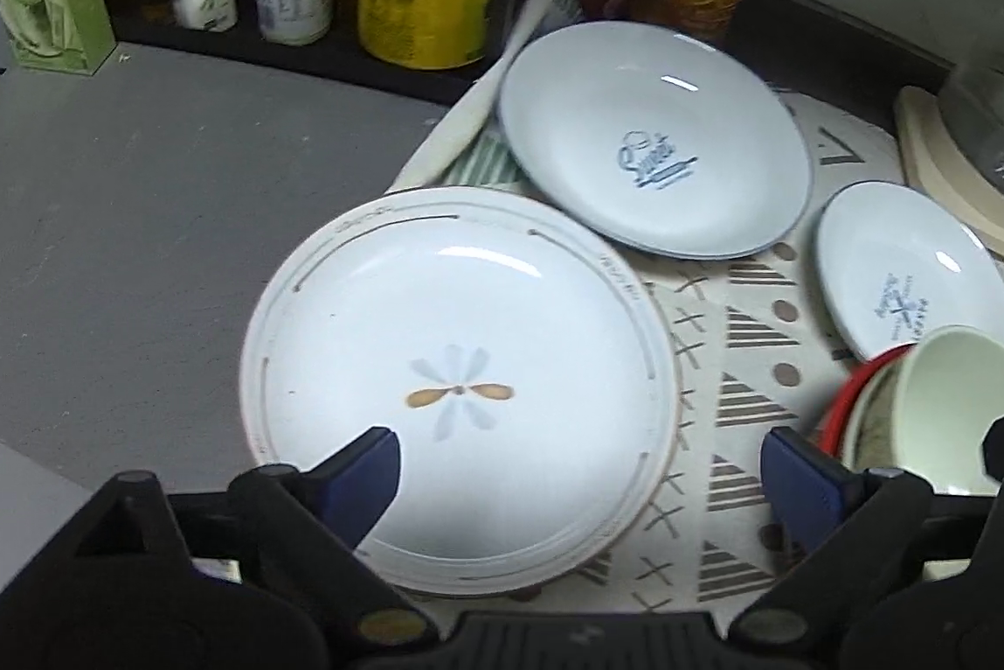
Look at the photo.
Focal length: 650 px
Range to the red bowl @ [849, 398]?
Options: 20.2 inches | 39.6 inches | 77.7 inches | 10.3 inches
10.3 inches
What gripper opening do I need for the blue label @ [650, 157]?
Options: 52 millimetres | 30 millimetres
52 millimetres
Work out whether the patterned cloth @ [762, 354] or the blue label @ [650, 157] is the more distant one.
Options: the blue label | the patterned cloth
the blue label
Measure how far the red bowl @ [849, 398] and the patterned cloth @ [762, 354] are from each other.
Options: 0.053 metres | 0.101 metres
0.101 metres
